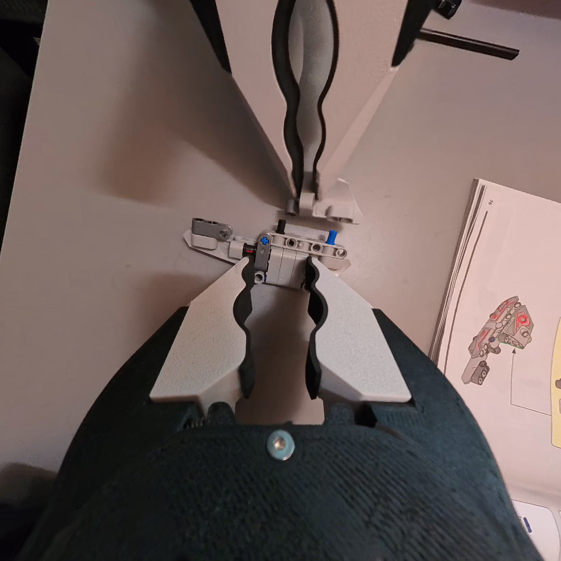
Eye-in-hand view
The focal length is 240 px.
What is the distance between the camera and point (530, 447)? About 15.1 centimeters
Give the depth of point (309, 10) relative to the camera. About 15.8 centimeters
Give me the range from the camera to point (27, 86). About 16.4 centimeters
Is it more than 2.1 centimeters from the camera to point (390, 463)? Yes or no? Yes
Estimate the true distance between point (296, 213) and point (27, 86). About 20.9 centimeters
